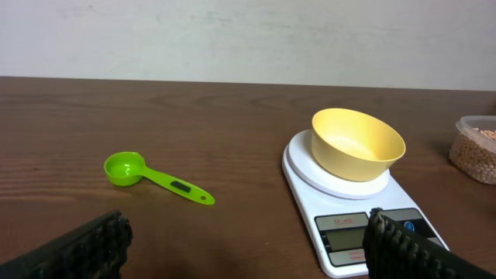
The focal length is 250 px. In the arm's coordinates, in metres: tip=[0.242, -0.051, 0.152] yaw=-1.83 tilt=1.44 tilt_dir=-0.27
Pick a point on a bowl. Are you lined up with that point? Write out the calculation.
Bowl: pixel (359, 146)
Going straight down, the gripper lands: below the picture
Gap right in the picture ≈ 0.174 m
Gap up in the picture ≈ 0.243 m
Picture right, in the arm's axes = (cos(yaw), sin(yaw)) = (cos(-1.83), sin(-1.83)) = (-0.256, -0.967)
Picture up, in the arm's axes = (-sin(yaw), cos(yaw)) = (0.967, -0.256)
Move = gap right × picture right + gap up × picture up = 0.174 × (-0.256, -0.967) + 0.243 × (0.967, -0.256) = (0.190, -0.230) m
Goal = tip + move = (0.242, -0.051) + (0.190, -0.230) = (0.432, -0.281) m
Length of the move = √(0.190² + (-0.230)²) = 0.298 m
Lined up (within 0.02 m)? 0.298 ≥ 0.02, so no
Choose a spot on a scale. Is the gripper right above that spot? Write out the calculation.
Scale: pixel (336, 201)
Going straight down, the gripper lands: below the picture
Gap right in the picture ≈ 0.120 m
Gap up in the picture ≈ 0.151 m
Picture right, in the arm's axes = (cos(yaw), sin(yaw)) = (cos(-1.83), sin(-1.83)) = (-0.256, -0.967)
Picture up, in the arm's axes = (-sin(yaw), cos(yaw)) = (0.967, -0.256)
Move = gap right × picture right + gap up × picture up = 0.120 × (-0.256, -0.967) + 0.151 × (0.967, -0.256) = (0.115, -0.155) m
Goal = tip + move = (0.242, -0.051) + (0.115, -0.155) = (0.357, -0.206) m
Length of the move = √(0.115² + (-0.155)²) = 0.193 m
Lined up (within 0.02 m)? 0.193 ≥ 0.02, so no
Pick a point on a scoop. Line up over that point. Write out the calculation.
Scoop: pixel (126, 169)
Going straight down, the gripper lands: below the picture
Gap right in the picture ≈ -0.142 m
Gap up in the picture ≈ 0.185 m
Picture right, in the arm's axes = (cos(yaw), sin(yaw)) = (cos(-1.83), sin(-1.83)) = (-0.256, -0.967)
Picture up, in the arm's axes = (-sin(yaw), cos(yaw)) = (0.967, -0.256)
Move = gap right × picture right + gap up × picture up = -0.142 × (-0.256, -0.967) + 0.185 × (0.967, -0.256) = (0.215, 0.090) m
Goal = tip + move = (0.242, -0.051) + (0.215, 0.090) = (0.457, 0.039) m
Length of the move = √(0.215² + 0.090²) = 0.233 m
Already lined up (within 0.02 m)? 0.233 ≥ 0.02, so no
